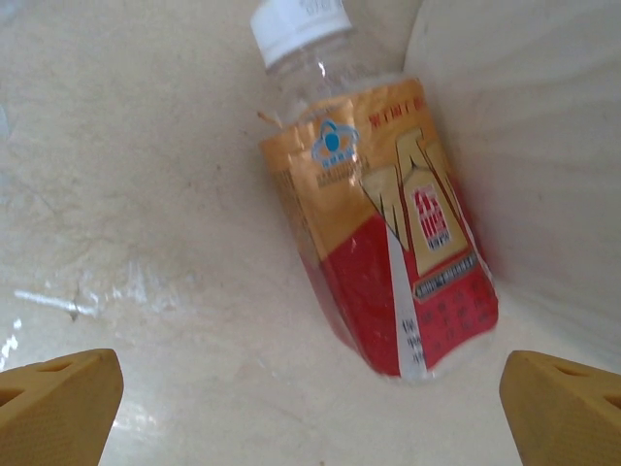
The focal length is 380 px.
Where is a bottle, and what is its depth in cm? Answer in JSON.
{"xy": [365, 180], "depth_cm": 10.9}
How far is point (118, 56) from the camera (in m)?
0.133
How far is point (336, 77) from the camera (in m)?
0.113
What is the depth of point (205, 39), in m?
0.141
